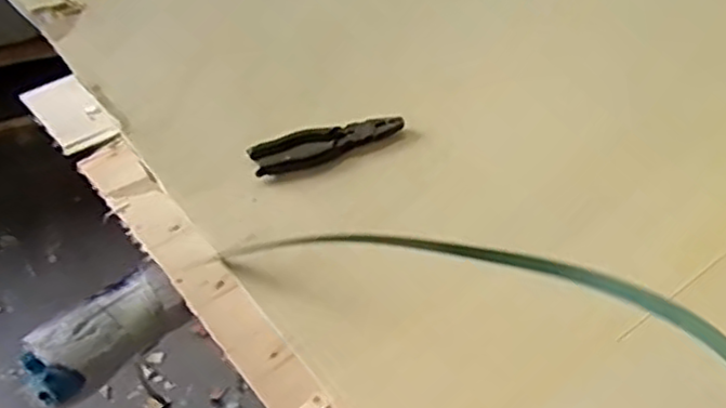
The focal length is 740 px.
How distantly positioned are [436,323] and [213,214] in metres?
0.298

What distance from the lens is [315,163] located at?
2.968 feet

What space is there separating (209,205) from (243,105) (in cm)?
15.3

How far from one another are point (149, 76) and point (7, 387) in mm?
1000

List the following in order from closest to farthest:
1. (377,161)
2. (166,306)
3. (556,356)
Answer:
(556,356)
(377,161)
(166,306)

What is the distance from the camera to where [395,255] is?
75.5cm

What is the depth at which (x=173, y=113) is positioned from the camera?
0.953 metres

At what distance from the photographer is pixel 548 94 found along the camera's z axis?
98.5 centimetres

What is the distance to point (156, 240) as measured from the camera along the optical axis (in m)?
1.133

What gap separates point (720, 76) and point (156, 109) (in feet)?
2.491

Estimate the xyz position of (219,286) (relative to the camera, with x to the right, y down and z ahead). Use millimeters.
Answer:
(-192, 114, 1039)

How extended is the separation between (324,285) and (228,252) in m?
0.127

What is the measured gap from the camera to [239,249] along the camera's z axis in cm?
82.3

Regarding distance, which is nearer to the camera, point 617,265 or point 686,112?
point 617,265

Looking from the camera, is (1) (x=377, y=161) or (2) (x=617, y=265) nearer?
(2) (x=617, y=265)

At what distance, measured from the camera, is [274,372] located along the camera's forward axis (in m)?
0.964

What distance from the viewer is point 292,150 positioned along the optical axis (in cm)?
90.3

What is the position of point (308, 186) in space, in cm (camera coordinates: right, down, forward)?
(-6.1, -1.9, 89.3)

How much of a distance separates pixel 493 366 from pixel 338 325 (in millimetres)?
162

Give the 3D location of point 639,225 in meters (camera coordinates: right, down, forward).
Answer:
(0.327, 0.025, 0.833)

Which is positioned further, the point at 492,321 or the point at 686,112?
the point at 686,112

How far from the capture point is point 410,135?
36.70 inches

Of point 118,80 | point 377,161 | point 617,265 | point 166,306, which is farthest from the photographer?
point 118,80
